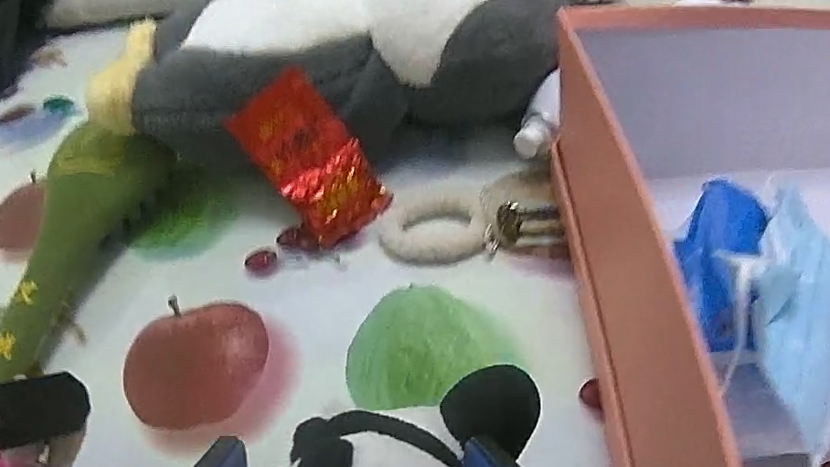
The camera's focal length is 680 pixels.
If a cursor moved straight across the picture from right to left, would it pass the blue face mask before the red packet @ (312,161)?
yes
Looking from the camera, should the label 'the red packet @ (312,161) is on the left of the blue face mask' be rejected?
no
Pulled directly away from the camera, would the red packet @ (312,161) lead the way ahead of the blue face mask?
yes
Which way should the gripper drift, right or left, to steer clear of the salmon-coloured box @ (614,289)?
left
Comparing closeness to the camera, which of these claims is accurate: the blue face mask is nearer or the red packet @ (312,161) is nearer?
the blue face mask is nearer
If someone blew on the salmon-coloured box @ (614,289) from the side facing the middle of the photo, which way would it drift in the image, left or right?
right
